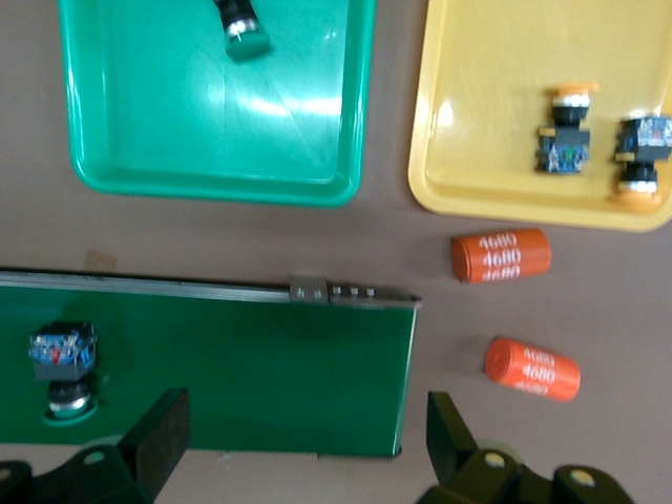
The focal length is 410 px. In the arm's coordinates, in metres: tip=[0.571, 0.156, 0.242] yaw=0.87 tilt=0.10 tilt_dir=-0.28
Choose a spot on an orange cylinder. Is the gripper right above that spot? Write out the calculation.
Orange cylinder: pixel (521, 366)
Going straight down, the gripper lands at: (315, 262)
Offset right in the image: about 0.202 m
Offset up in the image: about -0.102 m
Image right, in the arm's axes = (cos(yaw), sin(yaw)) = (cos(0.87), sin(0.87)) = (0.645, 0.764)
Image up, in the arm's axes = (-sin(yaw), cos(yaw)) = (-0.764, 0.645)
Move = offset right * image right + offset up * image up = 0.202 * (0.645, 0.764) + (-0.102) * (-0.764, 0.645) = (0.208, 0.089) m
Goal = tip + move = (0.571, 0.156) + (0.208, 0.089) = (0.779, 0.245) m
Length of the move = sqrt(0.208^2 + 0.089^2) = 0.226 m
Lined up (within 0.02 m)? 0.226 >= 0.02, so no
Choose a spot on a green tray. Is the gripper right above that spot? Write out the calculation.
Green tray: pixel (173, 120)
Going straight down, the gripper lands at: (315, 262)
Offset right in the image: about -0.126 m
Offset up in the image: about 0.137 m
Image right, in the arm's axes = (cos(yaw), sin(yaw)) = (cos(0.87), sin(0.87)) = (0.645, 0.764)
Image up, in the arm's axes = (-sin(yaw), cos(yaw)) = (-0.764, 0.645)
Move = offset right * image right + offset up * image up = -0.126 * (0.645, 0.764) + 0.137 * (-0.764, 0.645) = (-0.186, -0.008) m
Goal = tip + move = (0.571, 0.156) + (-0.186, -0.008) = (0.385, 0.148) m
Length of the move = sqrt((-0.186)^2 + (-0.008)^2) = 0.186 m
Lined up (within 0.02 m)? 0.186 >= 0.02, so no
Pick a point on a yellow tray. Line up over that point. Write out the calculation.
Yellow tray: pixel (496, 57)
Going straight down, the gripper lands at: (315, 262)
Offset right in the image: about 0.168 m
Offset up in the image: about 0.190 m
Image right, in the arm's axes = (cos(yaw), sin(yaw)) = (cos(0.87), sin(0.87)) = (0.645, 0.764)
Image up, in the arm's axes = (-sin(yaw), cos(yaw)) = (-0.764, 0.645)
Move = offset right * image right + offset up * image up = 0.168 * (0.645, 0.764) + 0.190 * (-0.764, 0.645) = (-0.037, 0.251) m
Goal = tip + move = (0.571, 0.156) + (-0.037, 0.251) = (0.534, 0.407) m
Length of the move = sqrt((-0.037)^2 + 0.251^2) = 0.254 m
Lined up already (within 0.02 m)? 0.254 >= 0.02, so no
